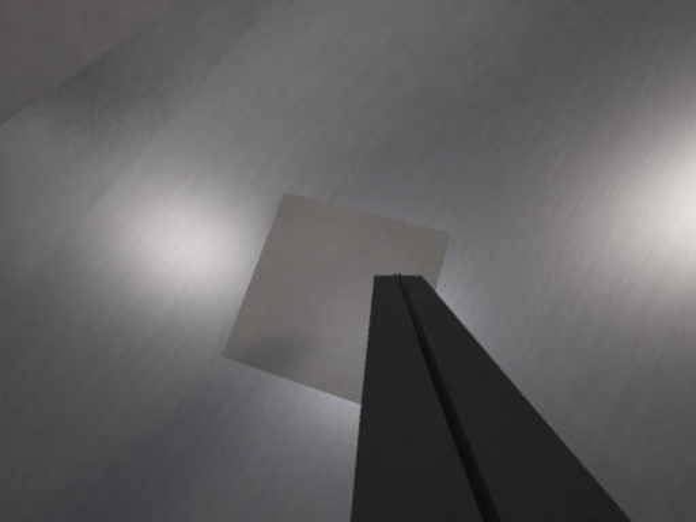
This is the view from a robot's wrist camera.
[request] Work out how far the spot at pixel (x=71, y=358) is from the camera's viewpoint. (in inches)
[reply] Maybe 6.5 in.
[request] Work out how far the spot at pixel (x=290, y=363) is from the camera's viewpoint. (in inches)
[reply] Maybe 5.9 in.
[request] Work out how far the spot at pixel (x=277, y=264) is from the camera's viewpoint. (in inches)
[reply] Maybe 6.4 in.
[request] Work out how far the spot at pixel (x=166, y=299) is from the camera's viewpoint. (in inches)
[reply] Maybe 6.6 in.
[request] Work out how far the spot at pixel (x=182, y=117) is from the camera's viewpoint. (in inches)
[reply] Maybe 7.8 in.
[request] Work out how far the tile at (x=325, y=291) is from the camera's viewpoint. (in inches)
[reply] Maybe 6.1 in.
